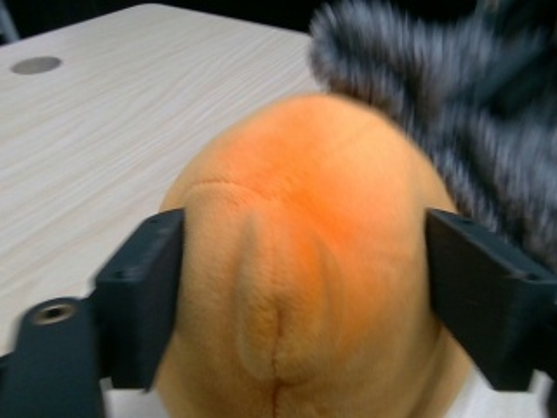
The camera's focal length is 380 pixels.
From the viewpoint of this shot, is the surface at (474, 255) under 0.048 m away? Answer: no
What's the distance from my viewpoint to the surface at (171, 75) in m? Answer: The surface at (171, 75) sits 0.388 m from the camera.
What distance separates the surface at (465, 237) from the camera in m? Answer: The surface at (465, 237) sits 0.081 m from the camera.
